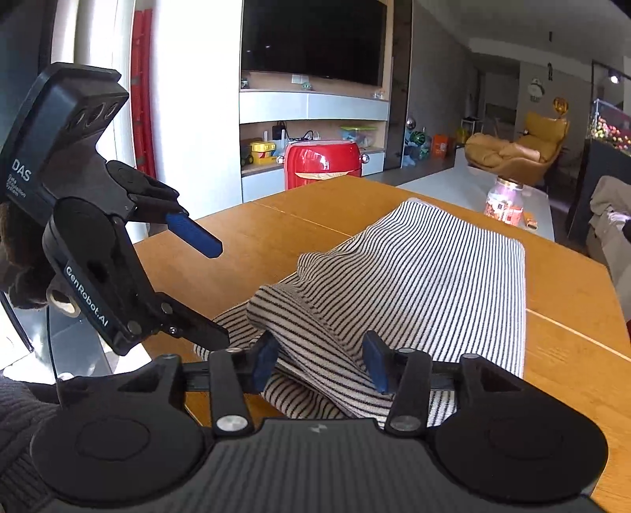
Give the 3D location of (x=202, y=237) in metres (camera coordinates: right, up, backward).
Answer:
(-0.101, 0.027, -0.242)

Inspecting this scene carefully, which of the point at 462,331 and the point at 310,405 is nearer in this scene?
the point at 310,405

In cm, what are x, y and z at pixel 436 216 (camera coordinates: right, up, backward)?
(14.1, 6.2, -33.2)

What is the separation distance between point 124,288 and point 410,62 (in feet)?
11.43

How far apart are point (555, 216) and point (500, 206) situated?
8.081 feet

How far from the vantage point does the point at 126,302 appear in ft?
0.39

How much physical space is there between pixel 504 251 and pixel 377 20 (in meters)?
2.89

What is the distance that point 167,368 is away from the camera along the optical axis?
80mm

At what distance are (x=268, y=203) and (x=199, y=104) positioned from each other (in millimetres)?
1323

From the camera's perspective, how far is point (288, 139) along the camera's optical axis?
2.24 metres

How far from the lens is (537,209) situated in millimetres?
982

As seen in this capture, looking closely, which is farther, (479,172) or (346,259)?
(479,172)

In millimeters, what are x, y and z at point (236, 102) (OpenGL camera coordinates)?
(-474, 950, -1459)

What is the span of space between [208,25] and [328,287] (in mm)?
1736

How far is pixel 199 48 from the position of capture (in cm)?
118.5

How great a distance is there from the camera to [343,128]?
255.6 cm

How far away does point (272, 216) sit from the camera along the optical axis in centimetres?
42.7

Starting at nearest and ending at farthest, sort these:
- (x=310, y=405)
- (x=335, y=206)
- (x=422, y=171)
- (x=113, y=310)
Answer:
(x=113, y=310) → (x=310, y=405) → (x=335, y=206) → (x=422, y=171)

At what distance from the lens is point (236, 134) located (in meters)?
1.56

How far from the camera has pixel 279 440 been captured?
48mm

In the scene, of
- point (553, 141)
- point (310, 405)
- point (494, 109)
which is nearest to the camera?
point (310, 405)

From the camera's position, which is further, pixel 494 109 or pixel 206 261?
pixel 494 109

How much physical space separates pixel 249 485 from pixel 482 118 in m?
6.83
